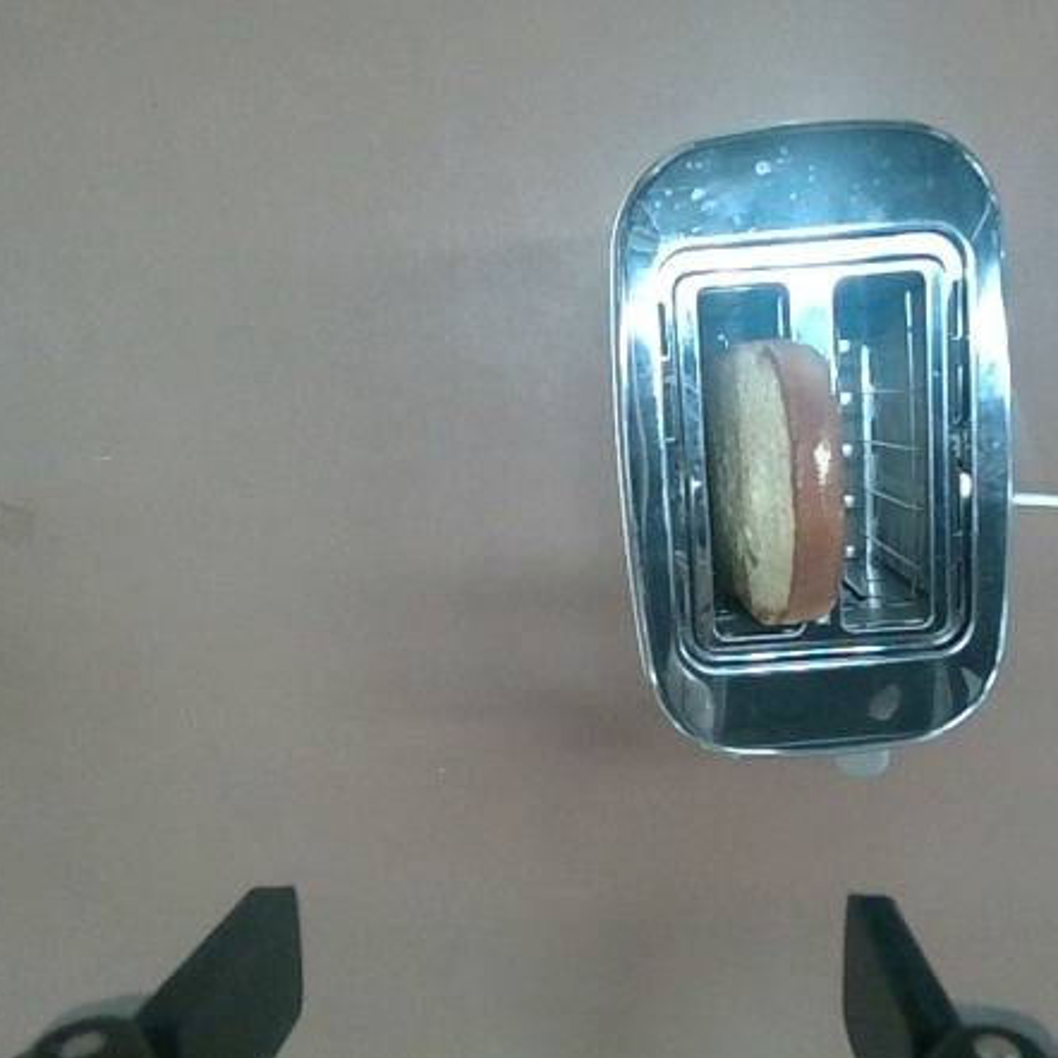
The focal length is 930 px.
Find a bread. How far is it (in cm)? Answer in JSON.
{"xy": [771, 405], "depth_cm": 32.7}
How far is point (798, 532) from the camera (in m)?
0.32
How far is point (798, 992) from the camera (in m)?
0.61
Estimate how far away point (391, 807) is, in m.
0.59
